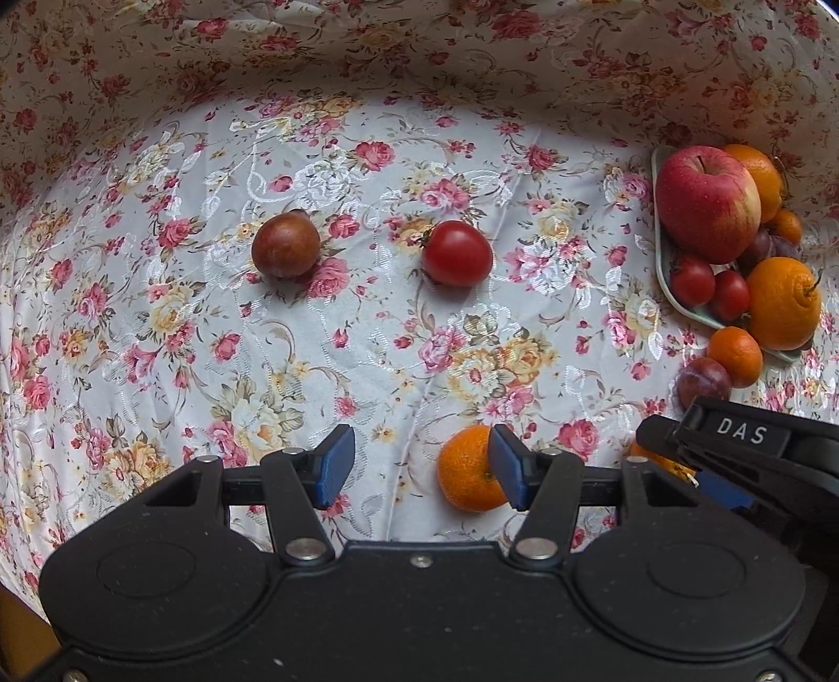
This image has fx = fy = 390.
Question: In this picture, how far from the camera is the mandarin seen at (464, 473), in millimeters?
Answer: 162mm

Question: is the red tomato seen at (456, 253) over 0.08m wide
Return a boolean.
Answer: False

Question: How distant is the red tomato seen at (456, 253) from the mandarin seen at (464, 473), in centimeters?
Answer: 10cm

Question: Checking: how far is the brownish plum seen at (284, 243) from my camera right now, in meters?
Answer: 0.17m

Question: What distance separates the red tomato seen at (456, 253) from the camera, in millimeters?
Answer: 184mm

